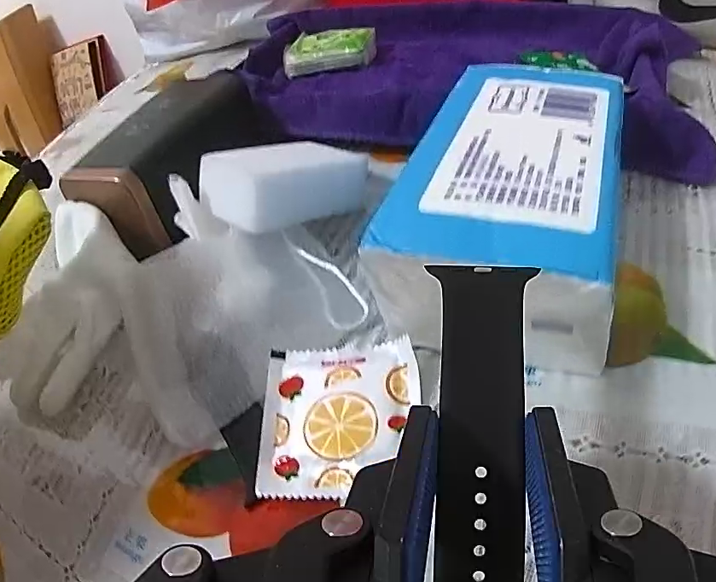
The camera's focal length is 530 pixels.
What's the distance from my viewpoint to point x=163, y=22, in centimetres?
around 55.1 cm
If you stretched a string from point x=250, y=43 straight to point x=278, y=72, how long would it be, in centimetres?
around 16.3 cm
Can you tell how far point x=197, y=76 is from the camera, in centimetres?
around 52.9 cm
How much distance separates the camera from point x=278, y=72, in centimetres?
around 45.0 cm
